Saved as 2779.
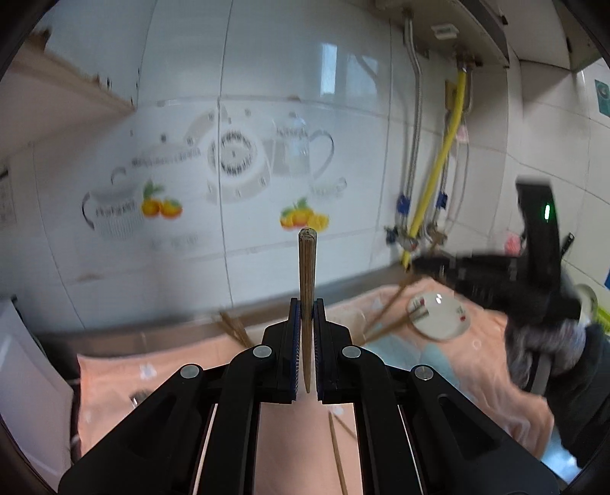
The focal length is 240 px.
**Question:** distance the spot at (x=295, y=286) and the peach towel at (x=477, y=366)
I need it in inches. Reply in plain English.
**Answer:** ~18.6 inches

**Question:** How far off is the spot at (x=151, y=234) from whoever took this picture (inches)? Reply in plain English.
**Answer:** I'd say 11.9 inches.

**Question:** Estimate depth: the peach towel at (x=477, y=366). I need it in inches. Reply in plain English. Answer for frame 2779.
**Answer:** Roughly 15.2 inches from the viewpoint.

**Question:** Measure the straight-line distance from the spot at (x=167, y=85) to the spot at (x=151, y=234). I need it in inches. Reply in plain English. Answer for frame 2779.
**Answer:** Around 8.8 inches, point to point.

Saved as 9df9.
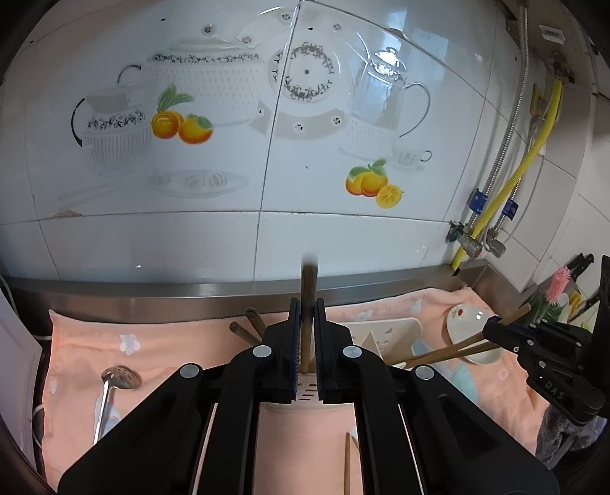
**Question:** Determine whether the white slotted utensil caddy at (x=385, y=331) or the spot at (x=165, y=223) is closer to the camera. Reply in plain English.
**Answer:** Going with the spot at (x=165, y=223).

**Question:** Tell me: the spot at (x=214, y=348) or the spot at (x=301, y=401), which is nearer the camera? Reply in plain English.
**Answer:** The spot at (x=301, y=401) sits closer.

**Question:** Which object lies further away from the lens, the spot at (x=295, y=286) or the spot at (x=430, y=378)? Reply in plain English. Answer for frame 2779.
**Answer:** I think the spot at (x=295, y=286).

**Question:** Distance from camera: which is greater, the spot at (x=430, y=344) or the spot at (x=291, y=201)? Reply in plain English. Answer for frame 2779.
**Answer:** The spot at (x=430, y=344) is more distant.

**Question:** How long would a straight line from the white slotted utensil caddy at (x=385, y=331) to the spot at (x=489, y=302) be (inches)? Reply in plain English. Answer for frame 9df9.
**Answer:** Roughly 19.8 inches in a straight line.

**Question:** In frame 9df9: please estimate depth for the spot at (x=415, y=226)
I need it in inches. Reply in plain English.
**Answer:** Around 14.6 inches.

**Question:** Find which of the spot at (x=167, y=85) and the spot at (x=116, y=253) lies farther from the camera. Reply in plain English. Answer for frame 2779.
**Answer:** I'd go with the spot at (x=116, y=253).

